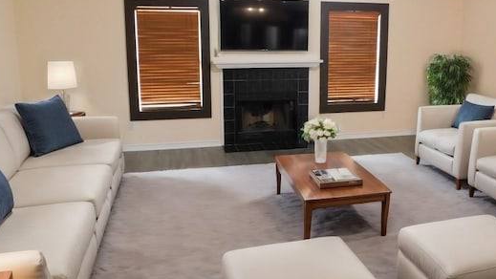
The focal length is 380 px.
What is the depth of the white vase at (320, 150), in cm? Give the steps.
Opposite edges: (321, 138), (321, 163)
Actual size ≈ 24.0 cm
Apparent size = 163 - 138 = 25 px
Distance = focal length × actual size / apparent size = 380 × 24.0 / 25 = 364.8 cm
